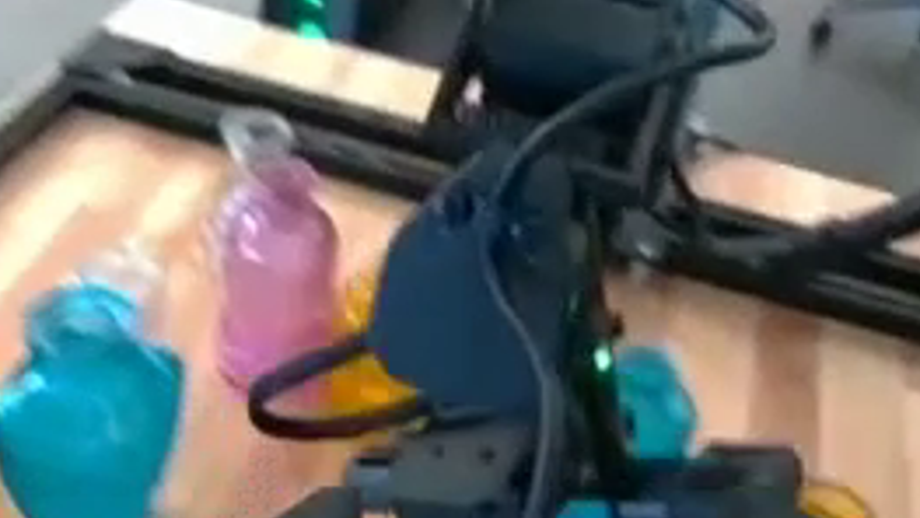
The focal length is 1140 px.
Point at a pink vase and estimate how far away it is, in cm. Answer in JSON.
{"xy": [271, 229], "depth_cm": 58.3}
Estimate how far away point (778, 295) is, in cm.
76.5
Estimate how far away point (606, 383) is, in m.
0.420
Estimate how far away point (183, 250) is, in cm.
71.5
